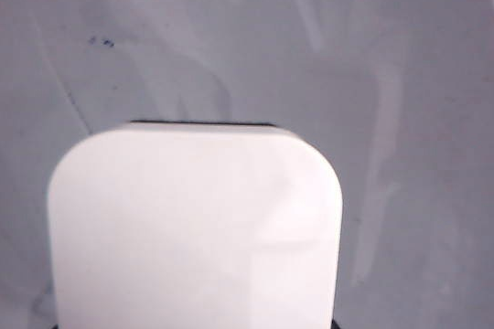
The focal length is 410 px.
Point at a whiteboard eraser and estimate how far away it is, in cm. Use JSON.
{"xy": [197, 260], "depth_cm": 8.8}
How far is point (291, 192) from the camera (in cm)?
8.8
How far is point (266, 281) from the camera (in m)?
0.09
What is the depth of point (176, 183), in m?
0.09
